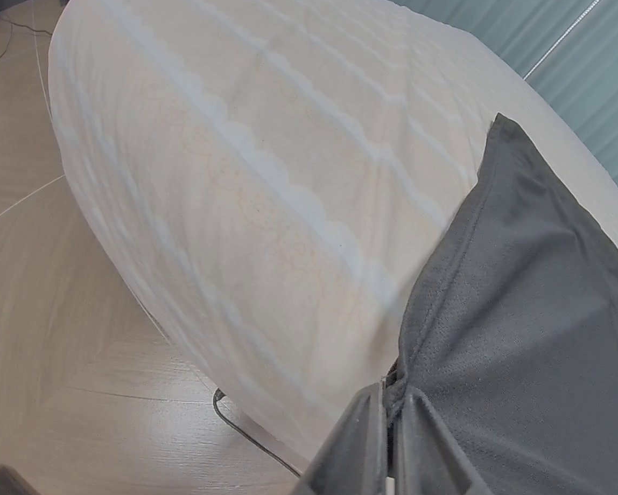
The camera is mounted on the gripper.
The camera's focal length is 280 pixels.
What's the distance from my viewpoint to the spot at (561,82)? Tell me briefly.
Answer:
Roughly 920 mm from the viewpoint.
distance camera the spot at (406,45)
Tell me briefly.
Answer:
Estimated at 352 mm.
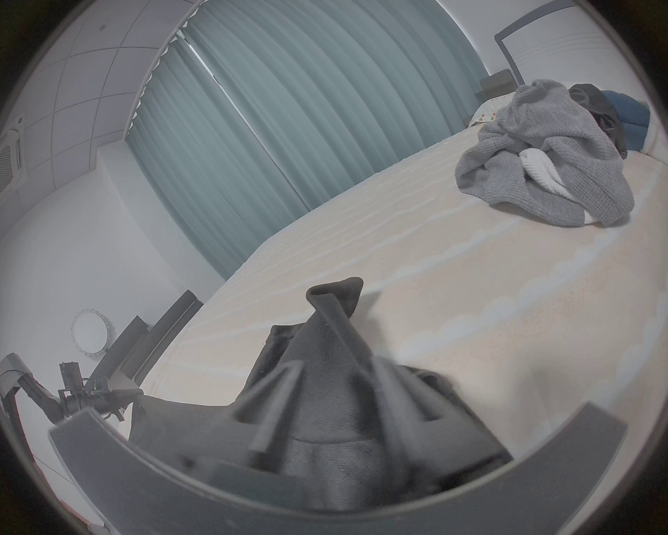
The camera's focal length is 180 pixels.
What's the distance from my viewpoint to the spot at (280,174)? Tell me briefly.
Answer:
Roughly 1311 mm from the viewpoint.
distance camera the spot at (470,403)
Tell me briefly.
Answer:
Estimated at 62 mm.
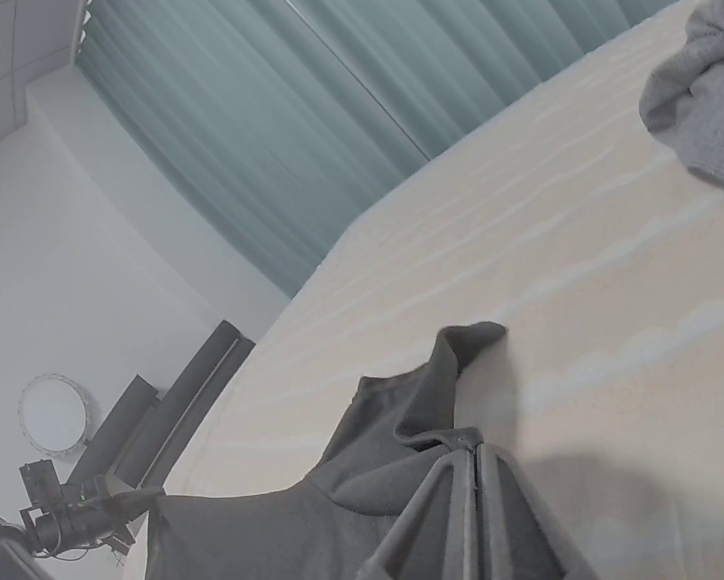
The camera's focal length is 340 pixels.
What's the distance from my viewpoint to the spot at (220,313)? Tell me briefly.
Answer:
Roughly 2421 mm from the viewpoint.
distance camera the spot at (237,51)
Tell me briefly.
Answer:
Estimated at 1498 mm.
